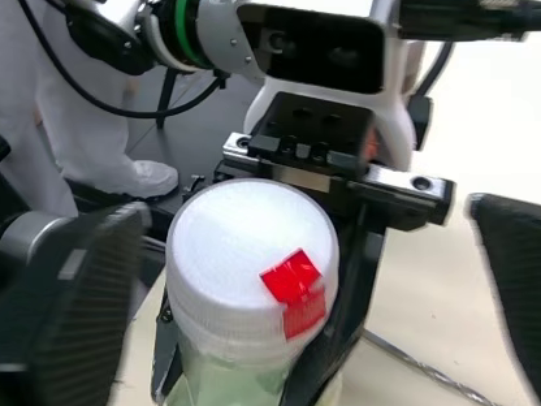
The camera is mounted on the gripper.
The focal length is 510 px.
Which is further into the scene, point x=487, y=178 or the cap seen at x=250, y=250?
Point x=487, y=178.
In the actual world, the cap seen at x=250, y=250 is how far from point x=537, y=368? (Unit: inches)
Roughly 2.2 inches.
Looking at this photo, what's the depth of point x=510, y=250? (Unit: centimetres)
Roughly 8.8 centimetres.
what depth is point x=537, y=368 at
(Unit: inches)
Roughly 3.2 inches.
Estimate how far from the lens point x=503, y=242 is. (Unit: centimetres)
Roughly 9.1 centimetres.
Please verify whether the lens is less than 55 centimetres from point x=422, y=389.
Yep.
